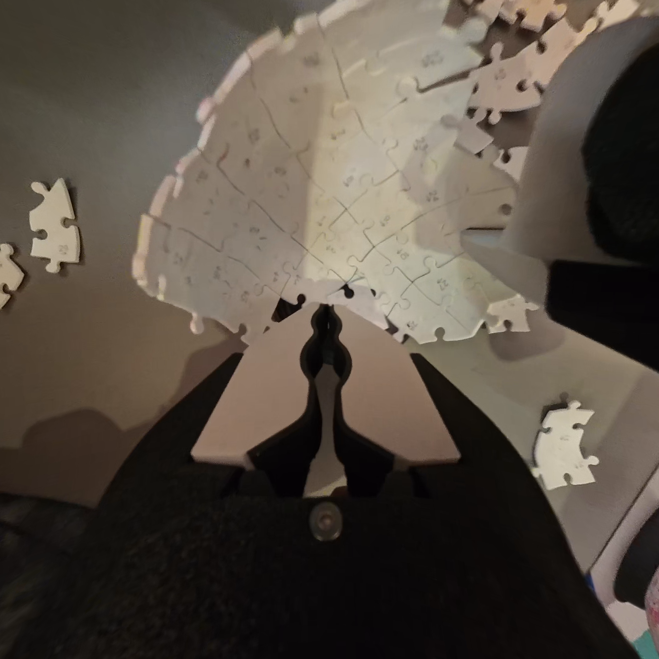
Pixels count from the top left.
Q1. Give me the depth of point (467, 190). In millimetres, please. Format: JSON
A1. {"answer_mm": 108}

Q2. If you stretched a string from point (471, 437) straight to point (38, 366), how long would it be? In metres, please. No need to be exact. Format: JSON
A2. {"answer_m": 0.22}

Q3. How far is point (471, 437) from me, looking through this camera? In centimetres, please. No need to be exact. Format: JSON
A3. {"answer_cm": 7}

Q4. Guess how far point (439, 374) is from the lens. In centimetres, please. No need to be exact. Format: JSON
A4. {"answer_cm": 9}

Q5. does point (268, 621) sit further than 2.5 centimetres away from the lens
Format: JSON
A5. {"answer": true}

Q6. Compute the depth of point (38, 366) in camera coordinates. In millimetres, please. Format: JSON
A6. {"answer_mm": 159}

